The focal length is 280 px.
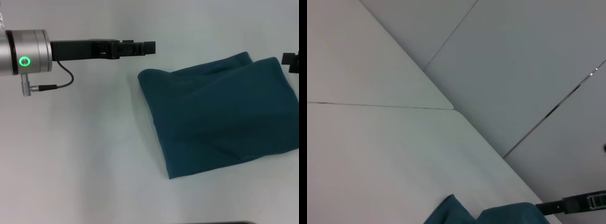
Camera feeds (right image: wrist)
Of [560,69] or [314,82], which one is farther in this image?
[560,69]

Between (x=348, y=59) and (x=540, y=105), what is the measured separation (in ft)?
1.656

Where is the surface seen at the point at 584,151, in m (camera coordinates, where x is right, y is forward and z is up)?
(0.336, 0.738, -0.098)

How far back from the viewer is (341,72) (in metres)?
0.563

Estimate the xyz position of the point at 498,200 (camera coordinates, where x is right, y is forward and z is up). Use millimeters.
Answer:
(93, 591, -179)

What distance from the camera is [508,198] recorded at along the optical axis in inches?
24.81

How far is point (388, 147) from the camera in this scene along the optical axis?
1.542 feet

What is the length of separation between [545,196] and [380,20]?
2.646ft

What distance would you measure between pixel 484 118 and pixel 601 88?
1.060 feet

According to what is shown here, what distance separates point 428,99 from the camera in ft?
2.528

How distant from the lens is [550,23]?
0.768 metres

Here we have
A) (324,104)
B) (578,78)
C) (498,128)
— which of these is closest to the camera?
(324,104)

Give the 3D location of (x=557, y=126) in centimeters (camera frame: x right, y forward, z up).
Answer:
(27.9, 76.8, -3.3)

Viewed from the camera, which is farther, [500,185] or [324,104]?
[500,185]

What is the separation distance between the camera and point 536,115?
31.24 inches

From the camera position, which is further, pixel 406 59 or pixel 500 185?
pixel 406 59

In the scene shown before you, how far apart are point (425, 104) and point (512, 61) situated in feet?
0.945

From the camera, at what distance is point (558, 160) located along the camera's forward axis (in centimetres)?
76.8

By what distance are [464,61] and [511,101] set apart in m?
0.197

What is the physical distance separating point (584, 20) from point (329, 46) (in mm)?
614

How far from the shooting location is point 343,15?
2.727 feet

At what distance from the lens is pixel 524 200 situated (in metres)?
0.681

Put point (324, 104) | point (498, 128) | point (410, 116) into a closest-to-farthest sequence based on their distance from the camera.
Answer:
point (324, 104) < point (410, 116) < point (498, 128)
